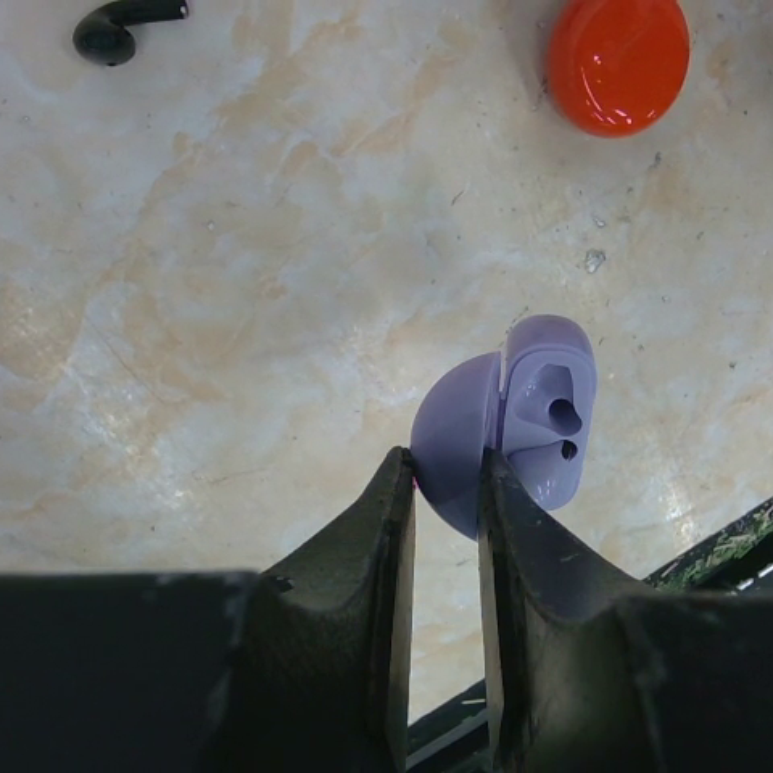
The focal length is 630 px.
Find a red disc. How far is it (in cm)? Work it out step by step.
Position in the image: (619, 52)
Edges: (548, 68), (686, 68)
Apparent size = 686 - 548 = 138 px
Actual size ≈ 4.8 cm
Distance = focal length × actual size / apparent size = 630 × 4.8 / 138 = 21.9 cm
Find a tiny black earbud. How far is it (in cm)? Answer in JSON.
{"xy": [103, 41], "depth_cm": 17.1}
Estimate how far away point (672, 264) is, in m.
0.257
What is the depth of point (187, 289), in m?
0.209
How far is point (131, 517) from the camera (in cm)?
23.2
